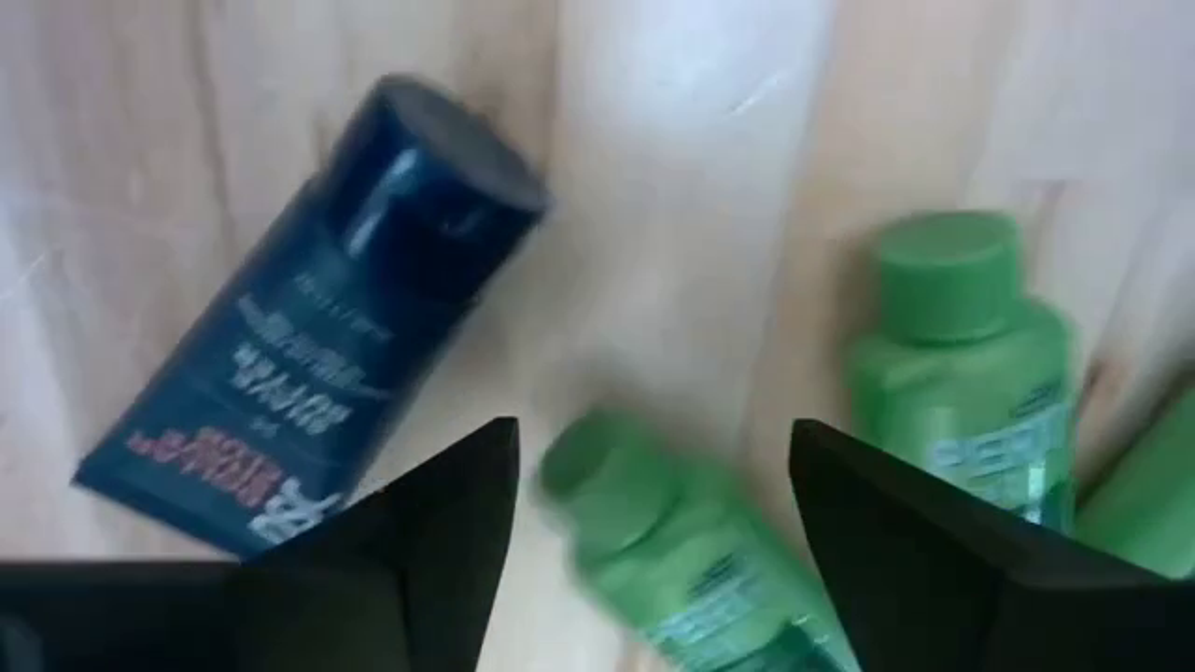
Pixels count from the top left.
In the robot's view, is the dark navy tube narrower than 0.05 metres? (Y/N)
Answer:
Y
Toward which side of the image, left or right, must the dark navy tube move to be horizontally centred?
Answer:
right
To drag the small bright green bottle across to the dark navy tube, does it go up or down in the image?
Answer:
up
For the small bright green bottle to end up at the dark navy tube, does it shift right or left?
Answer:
left
